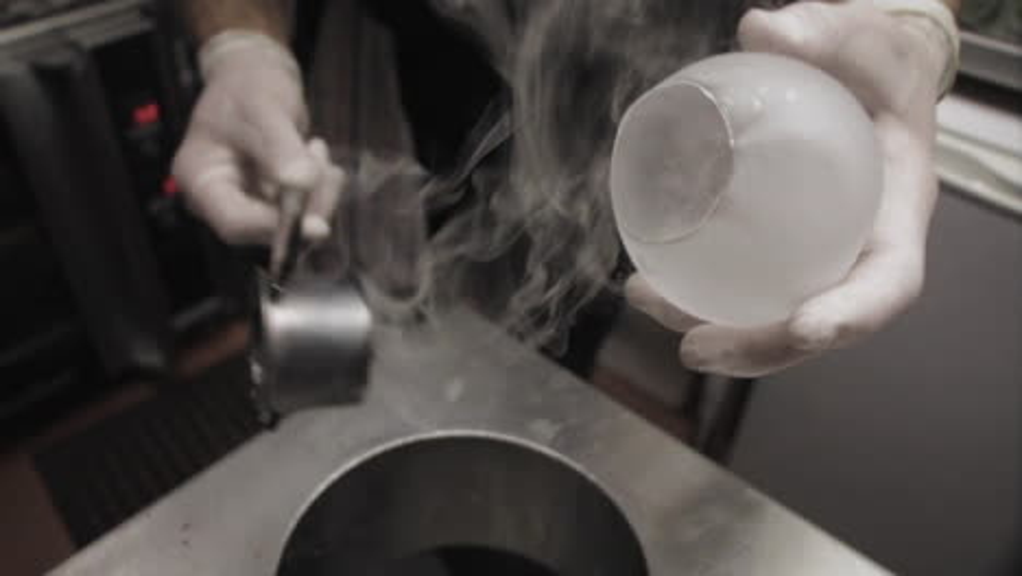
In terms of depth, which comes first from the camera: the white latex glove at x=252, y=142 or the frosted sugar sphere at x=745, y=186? frosted sugar sphere
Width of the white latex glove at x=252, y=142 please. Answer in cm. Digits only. 9
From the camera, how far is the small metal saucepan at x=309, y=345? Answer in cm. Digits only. 53
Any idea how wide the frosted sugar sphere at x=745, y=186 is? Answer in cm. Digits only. 12
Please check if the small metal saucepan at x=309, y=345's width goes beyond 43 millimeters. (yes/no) Yes
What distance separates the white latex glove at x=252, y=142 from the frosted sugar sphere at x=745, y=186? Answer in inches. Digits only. 12
